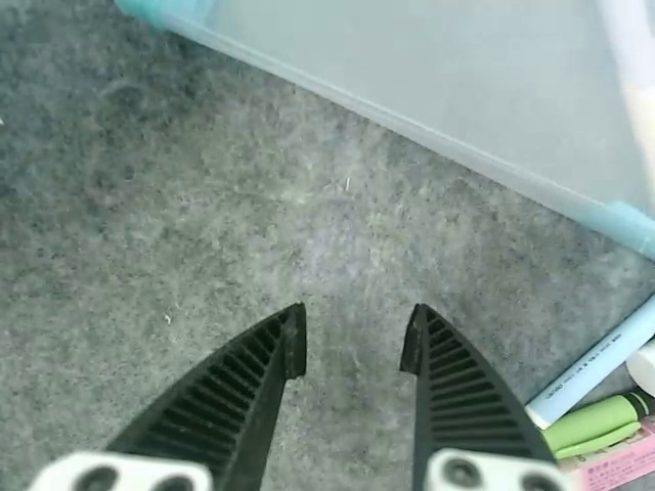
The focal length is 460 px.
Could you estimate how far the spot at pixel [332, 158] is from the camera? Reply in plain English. From the viewpoint of this photo, the spot at pixel [332, 158] is 6.0 in away.
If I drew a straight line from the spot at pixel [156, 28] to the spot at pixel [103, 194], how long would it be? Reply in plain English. In the real scene, the spot at pixel [156, 28] and the spot at pixel [103, 194] are separated by 2.1 in, point to point.
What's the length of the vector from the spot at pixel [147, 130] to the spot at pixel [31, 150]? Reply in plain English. The straight-line distance between the spot at pixel [147, 130] and the spot at pixel [31, 150] is 1.3 in.
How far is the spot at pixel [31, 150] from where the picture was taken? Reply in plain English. The spot at pixel [31, 150] lies at roughly 5.4 in from the camera.
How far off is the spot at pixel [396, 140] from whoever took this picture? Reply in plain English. In camera coordinates, the spot at pixel [396, 140] has a depth of 6.1 in.
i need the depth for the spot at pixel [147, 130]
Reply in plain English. The photo places the spot at pixel [147, 130] at a depth of 5.6 in.
